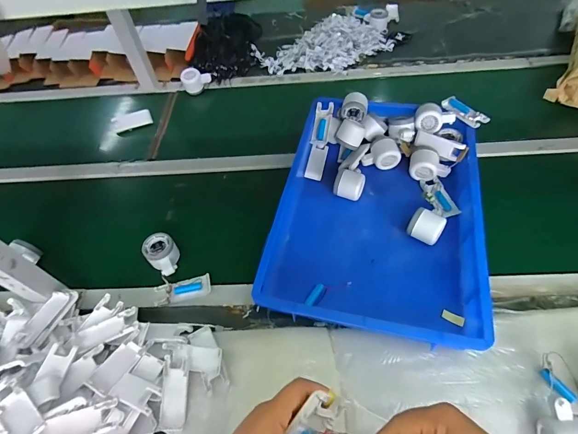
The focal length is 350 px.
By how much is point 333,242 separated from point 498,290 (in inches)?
11.95

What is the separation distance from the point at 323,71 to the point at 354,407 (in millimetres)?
899

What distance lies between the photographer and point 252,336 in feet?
1.95

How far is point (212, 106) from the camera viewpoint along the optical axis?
98.9 centimetres

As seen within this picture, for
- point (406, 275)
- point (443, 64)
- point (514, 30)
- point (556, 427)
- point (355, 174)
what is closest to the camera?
point (556, 427)

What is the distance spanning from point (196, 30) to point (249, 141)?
0.53 meters

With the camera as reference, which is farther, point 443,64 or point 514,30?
point 514,30

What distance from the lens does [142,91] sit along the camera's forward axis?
1.05m

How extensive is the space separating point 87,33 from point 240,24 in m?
0.53

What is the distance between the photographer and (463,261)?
2.038 feet

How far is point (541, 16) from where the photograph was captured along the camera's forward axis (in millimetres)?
1143

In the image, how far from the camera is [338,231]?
2.343 ft

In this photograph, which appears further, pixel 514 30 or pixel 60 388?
pixel 514 30

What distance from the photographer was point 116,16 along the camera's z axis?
2.931 feet

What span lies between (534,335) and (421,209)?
0.27 metres

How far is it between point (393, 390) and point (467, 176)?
43.2 centimetres

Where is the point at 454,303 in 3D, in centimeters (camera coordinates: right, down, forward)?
(28.3, 14.9, 59.7)

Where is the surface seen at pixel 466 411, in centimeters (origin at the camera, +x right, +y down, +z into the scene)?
(26.3, 28.9, 51.7)

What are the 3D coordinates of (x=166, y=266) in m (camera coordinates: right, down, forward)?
(-0.234, 0.095, 0.663)

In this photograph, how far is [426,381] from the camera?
1.784 ft

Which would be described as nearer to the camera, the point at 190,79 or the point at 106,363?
the point at 106,363

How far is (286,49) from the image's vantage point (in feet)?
3.56

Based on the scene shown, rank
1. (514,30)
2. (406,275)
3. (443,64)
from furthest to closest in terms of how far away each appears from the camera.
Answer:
(514,30) > (443,64) > (406,275)
